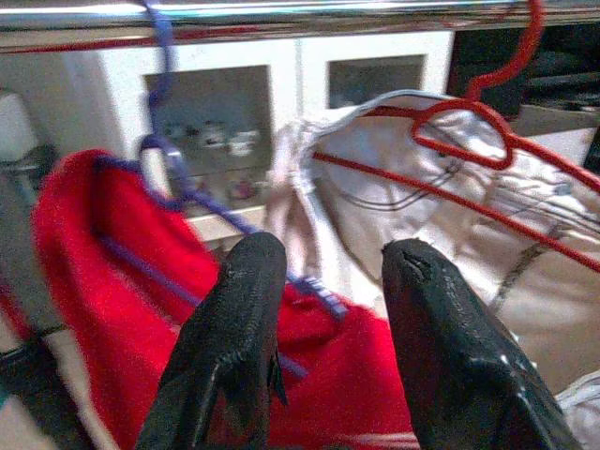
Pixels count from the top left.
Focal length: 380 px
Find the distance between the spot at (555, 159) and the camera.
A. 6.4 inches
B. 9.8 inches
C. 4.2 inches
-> B. 9.8 inches
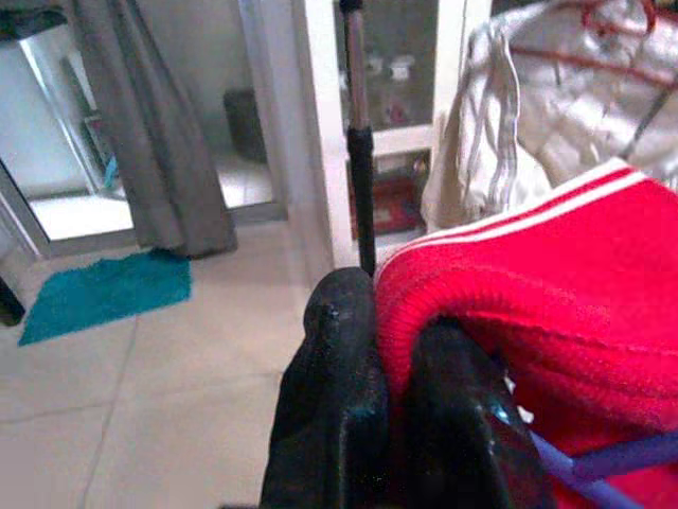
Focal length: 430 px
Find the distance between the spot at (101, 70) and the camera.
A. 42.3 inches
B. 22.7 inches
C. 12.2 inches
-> A. 42.3 inches
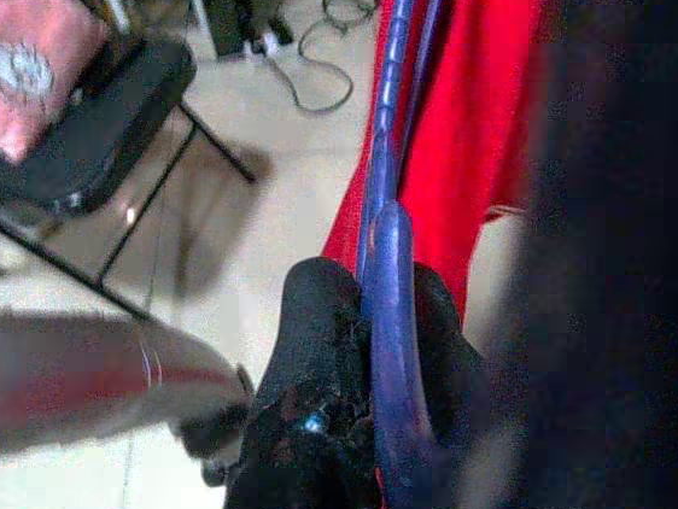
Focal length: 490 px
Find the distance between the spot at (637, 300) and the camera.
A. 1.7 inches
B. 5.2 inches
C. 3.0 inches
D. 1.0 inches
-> C. 3.0 inches
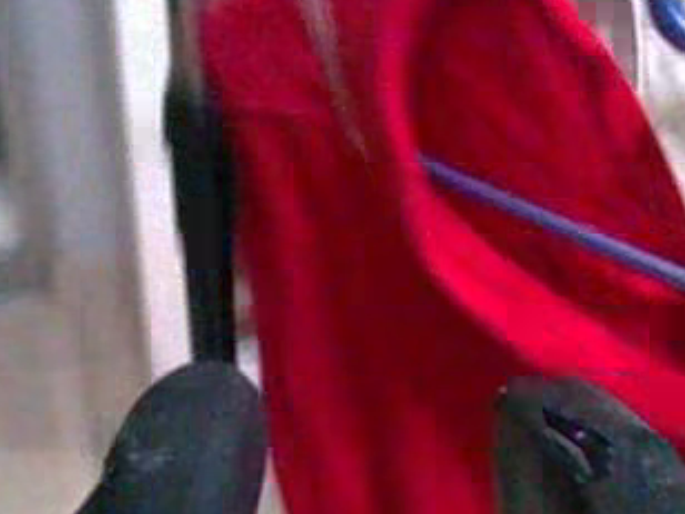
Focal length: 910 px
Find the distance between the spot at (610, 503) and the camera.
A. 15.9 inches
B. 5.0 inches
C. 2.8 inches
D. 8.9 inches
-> C. 2.8 inches
